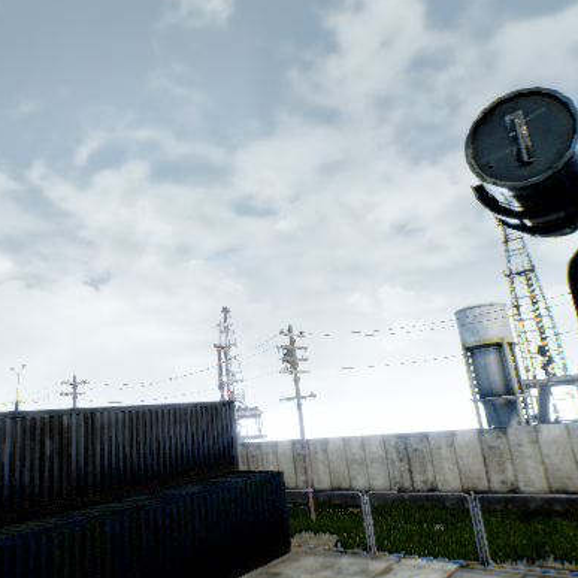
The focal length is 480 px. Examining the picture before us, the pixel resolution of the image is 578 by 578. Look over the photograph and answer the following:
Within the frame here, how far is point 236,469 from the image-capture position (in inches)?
811

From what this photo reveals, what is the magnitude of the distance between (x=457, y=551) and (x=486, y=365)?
26384mm

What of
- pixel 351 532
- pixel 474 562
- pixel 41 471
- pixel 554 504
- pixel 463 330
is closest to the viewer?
pixel 41 471

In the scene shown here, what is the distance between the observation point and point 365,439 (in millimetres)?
26835

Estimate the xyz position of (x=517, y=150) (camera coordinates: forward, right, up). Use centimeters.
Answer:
(394, 178, 109)

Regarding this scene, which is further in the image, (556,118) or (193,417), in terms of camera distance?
(193,417)

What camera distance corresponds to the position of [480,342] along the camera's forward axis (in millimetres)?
40883

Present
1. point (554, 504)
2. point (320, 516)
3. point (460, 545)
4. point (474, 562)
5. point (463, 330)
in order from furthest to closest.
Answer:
point (463, 330), point (320, 516), point (554, 504), point (460, 545), point (474, 562)

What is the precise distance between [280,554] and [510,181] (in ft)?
58.6

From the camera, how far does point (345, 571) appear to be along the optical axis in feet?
51.7

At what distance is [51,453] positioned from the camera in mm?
14277

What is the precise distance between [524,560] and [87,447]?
14.8 m

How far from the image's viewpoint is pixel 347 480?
27.1m

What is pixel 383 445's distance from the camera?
2621 cm

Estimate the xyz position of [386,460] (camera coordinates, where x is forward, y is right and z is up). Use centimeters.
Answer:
(2599, 508, -928)

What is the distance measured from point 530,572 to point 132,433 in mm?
13298

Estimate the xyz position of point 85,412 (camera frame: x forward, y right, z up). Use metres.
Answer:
(15.49, -6.86, -4.19)

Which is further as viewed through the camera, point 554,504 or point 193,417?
point 554,504

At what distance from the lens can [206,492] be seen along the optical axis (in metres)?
15.7

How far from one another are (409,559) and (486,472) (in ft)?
27.7

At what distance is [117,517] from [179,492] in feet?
11.5

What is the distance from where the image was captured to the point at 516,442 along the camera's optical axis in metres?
22.7

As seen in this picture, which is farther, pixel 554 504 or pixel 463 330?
pixel 463 330
